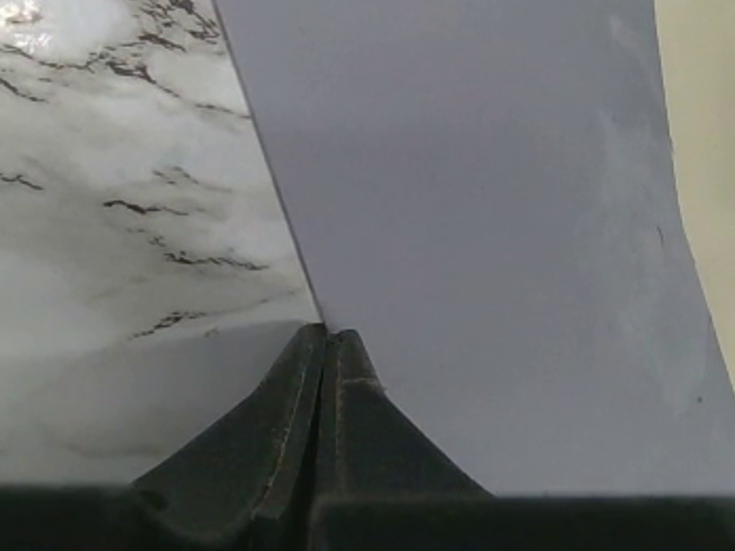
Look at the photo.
Question: What's the depth of pixel (558, 15) in this frame? Round it.
Answer: 16cm.

Question: How far is pixel (564, 155) from me, looking through this camera? Round it.
Answer: 17cm.

Question: Estimate the distance from the camera to pixel (672, 165). Round it.
Answer: 18cm.

Question: Estimate depth: pixel (159, 205). Round it.
Answer: 14cm.

Question: What's the depth to pixel (410, 362)? Round it.
Answer: 16cm.

